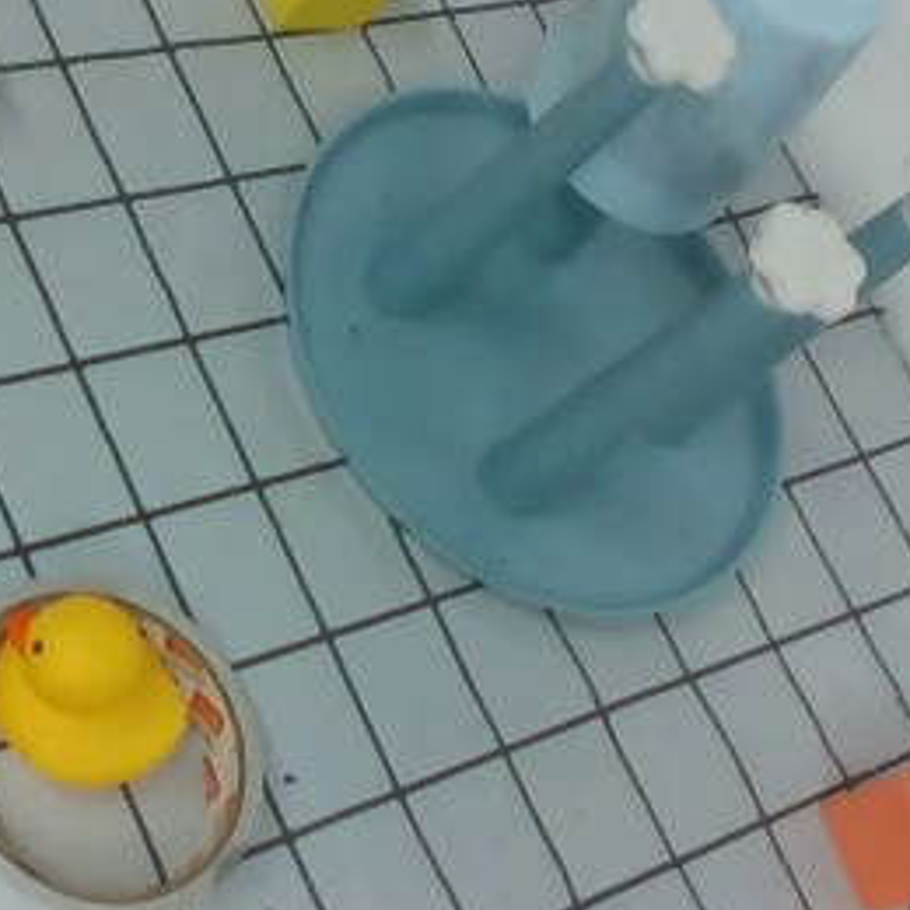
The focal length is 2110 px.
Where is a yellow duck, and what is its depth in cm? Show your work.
Position in the image: (89, 701)
Edges: (25, 610), (136, 776)
Span in the image = sqrt((136 - 25)^2 + (776 - 610)^2) = 200 px
Real span ≈ 5.2 cm
Depth = focal length * real span / span in the image = 2110 * 5.2 / 200 = 54.9 cm
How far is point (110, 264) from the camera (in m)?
0.62
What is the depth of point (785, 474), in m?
0.71
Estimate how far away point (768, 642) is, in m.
0.68
